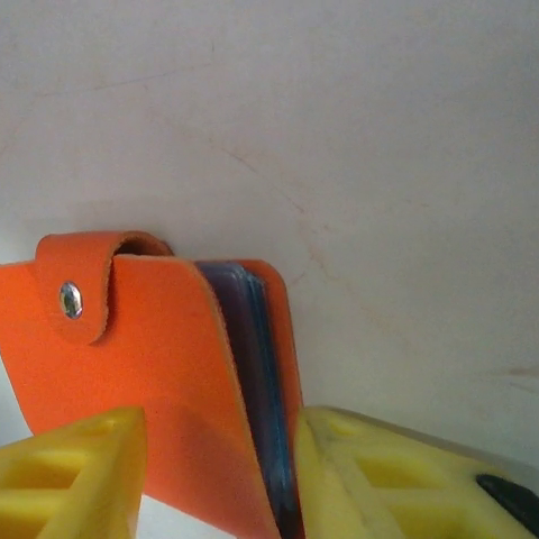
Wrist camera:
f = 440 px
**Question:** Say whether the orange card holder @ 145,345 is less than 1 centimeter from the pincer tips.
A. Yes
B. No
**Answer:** B

